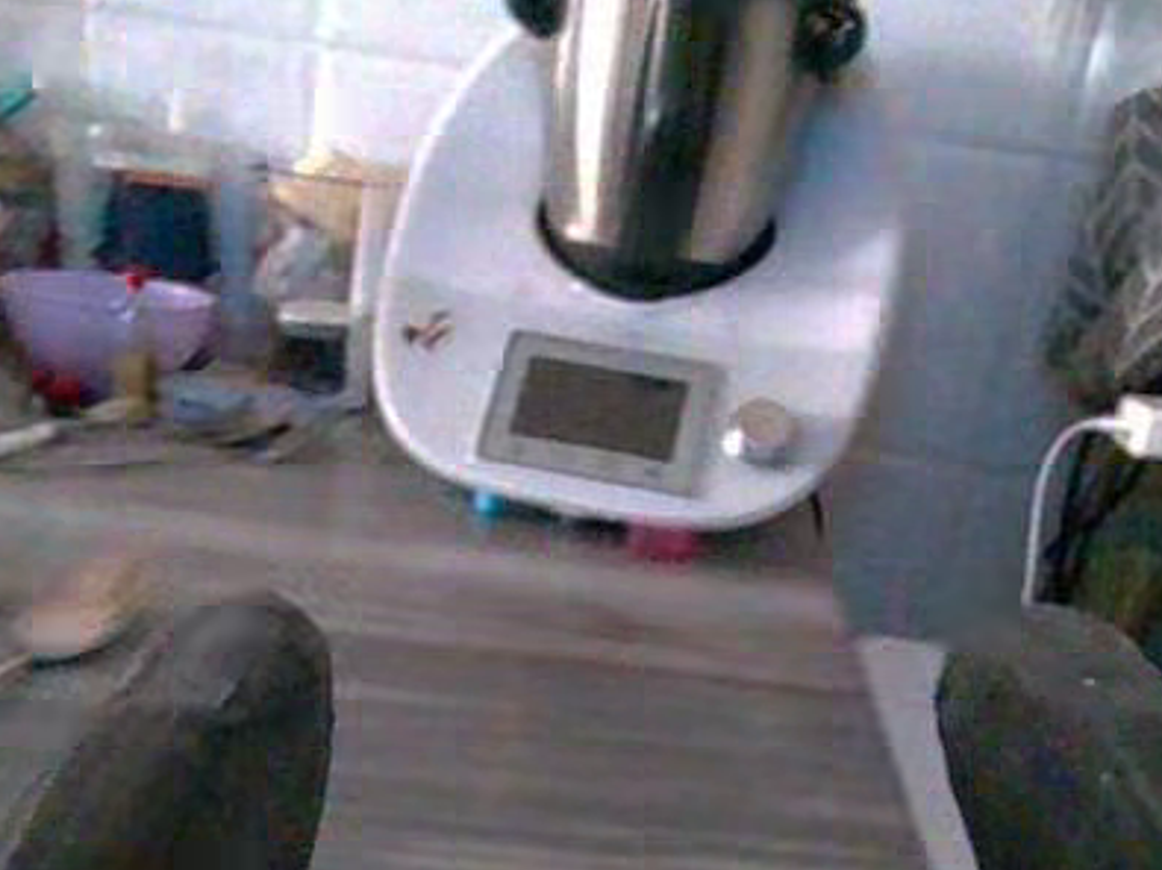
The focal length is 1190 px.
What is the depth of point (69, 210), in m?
0.909
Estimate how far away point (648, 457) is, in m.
0.631
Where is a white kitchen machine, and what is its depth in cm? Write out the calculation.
Pixel: (639, 280)
Endpoints: (418, 157), (894, 266)
Size in pixels = sqrt((894 - 418)^2 + (266 - 157)^2) = 488 px
Actual size: about 28.8 cm
Distance from the camera = focal length * actual size / size in pixels = 1190 * 28.8 / 488 = 70.2 cm
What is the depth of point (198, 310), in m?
0.798
